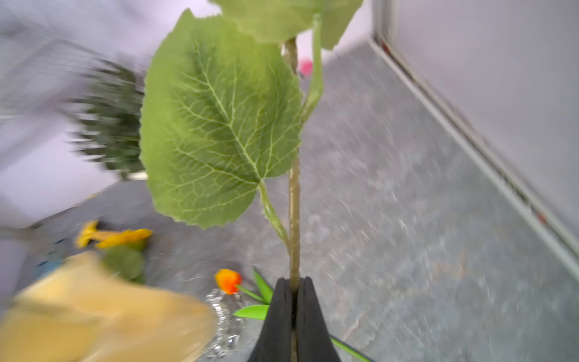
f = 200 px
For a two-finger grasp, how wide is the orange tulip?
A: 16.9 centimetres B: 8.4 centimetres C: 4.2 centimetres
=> C
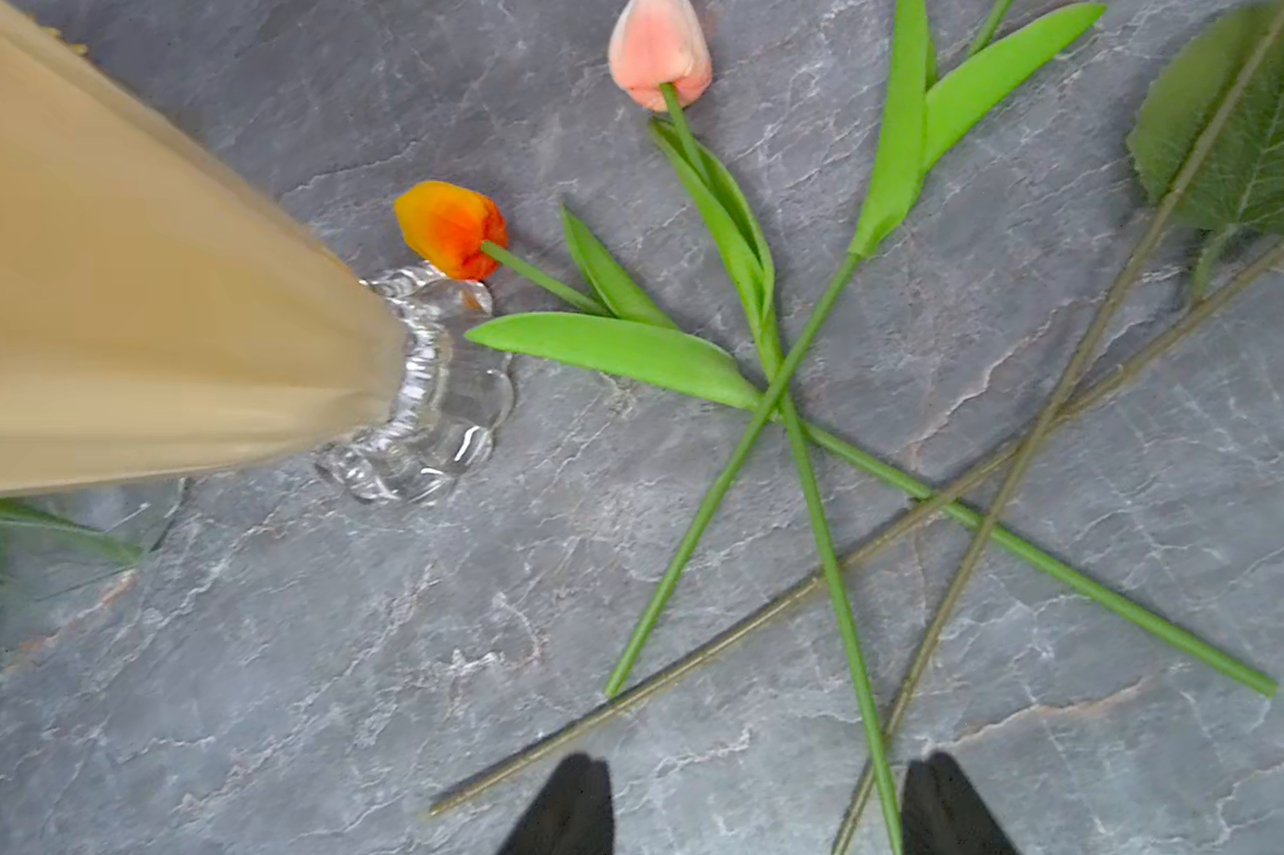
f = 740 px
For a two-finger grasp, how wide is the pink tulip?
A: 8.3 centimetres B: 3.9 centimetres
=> B
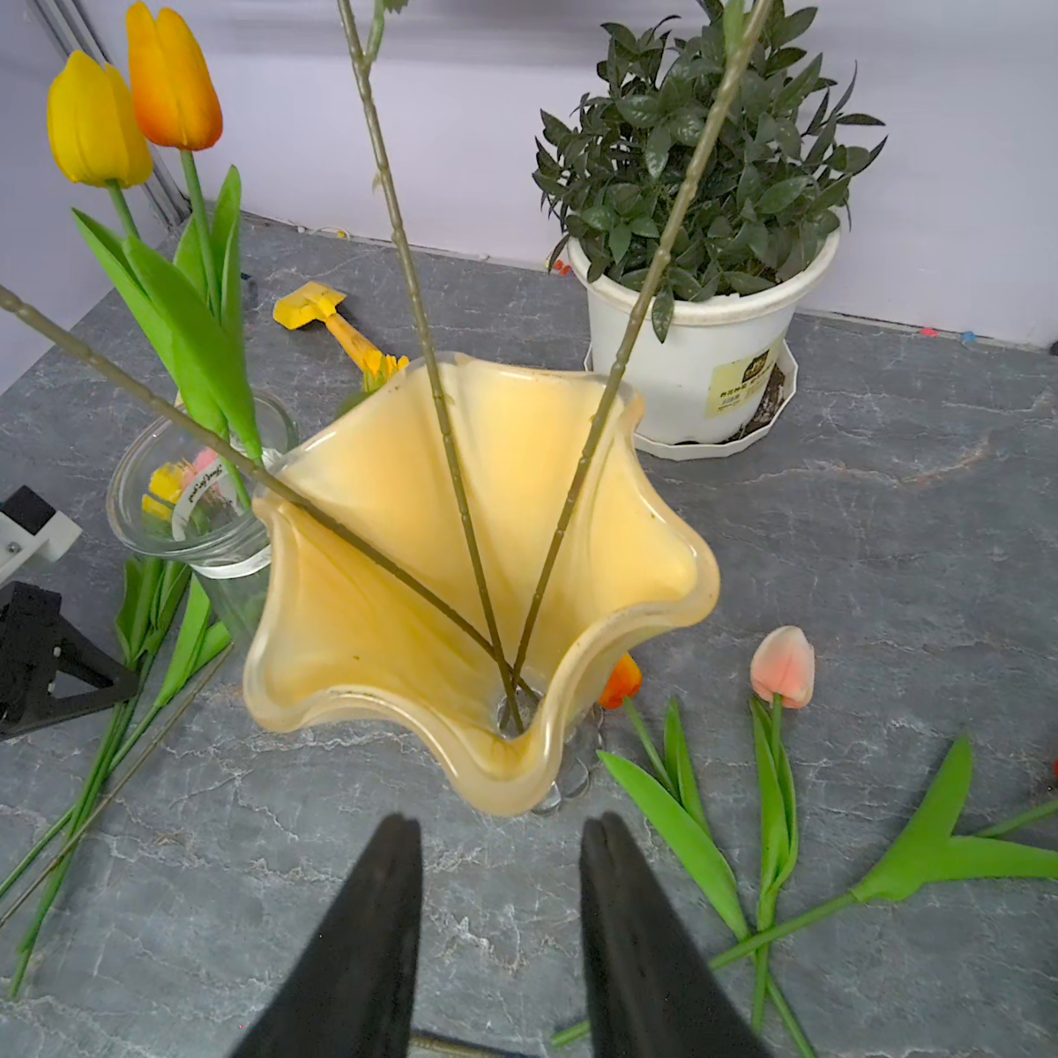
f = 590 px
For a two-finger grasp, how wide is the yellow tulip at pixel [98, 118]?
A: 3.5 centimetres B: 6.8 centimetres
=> A
